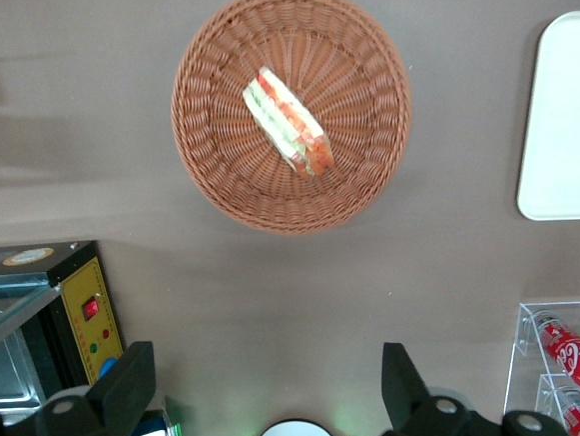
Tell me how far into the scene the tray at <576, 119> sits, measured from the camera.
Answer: around 19.9 inches
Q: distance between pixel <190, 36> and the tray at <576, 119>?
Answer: around 20.5 inches
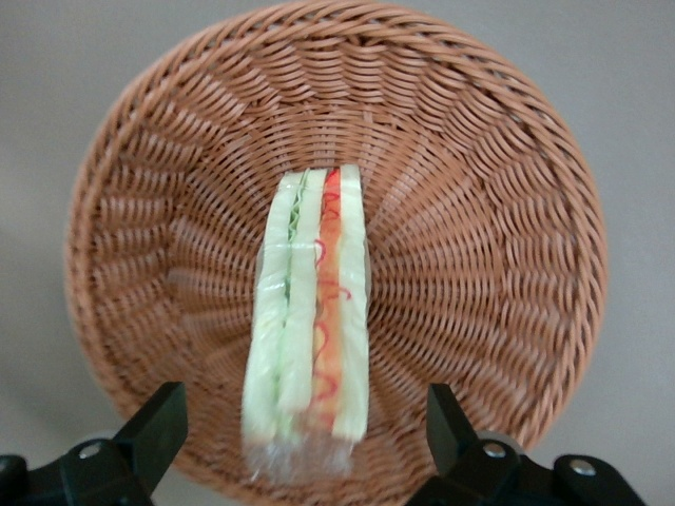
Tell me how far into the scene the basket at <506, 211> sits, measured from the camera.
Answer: around 9.5 inches
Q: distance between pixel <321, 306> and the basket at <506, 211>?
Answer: around 5.2 inches
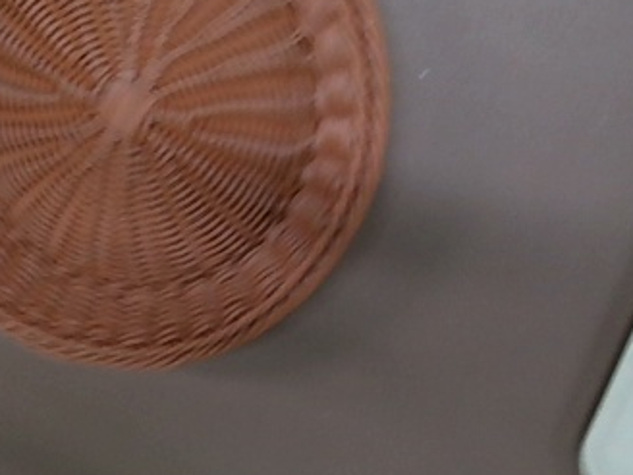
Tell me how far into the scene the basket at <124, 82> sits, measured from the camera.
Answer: around 17.0 inches
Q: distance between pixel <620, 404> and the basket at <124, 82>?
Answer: around 13.8 inches
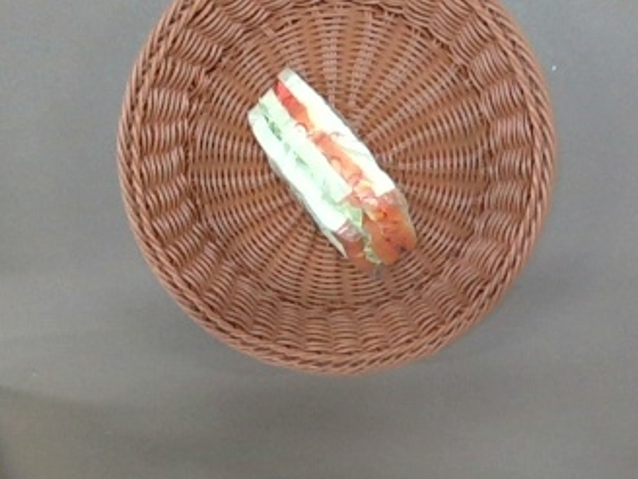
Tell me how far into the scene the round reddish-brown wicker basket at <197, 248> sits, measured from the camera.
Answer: around 22.0 inches
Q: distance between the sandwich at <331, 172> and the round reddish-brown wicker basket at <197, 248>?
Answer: around 5.8 inches
